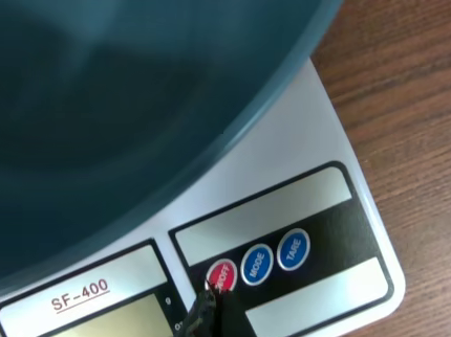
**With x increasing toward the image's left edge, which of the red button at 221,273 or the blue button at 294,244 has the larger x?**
the red button

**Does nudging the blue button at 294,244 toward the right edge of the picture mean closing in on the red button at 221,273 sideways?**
no

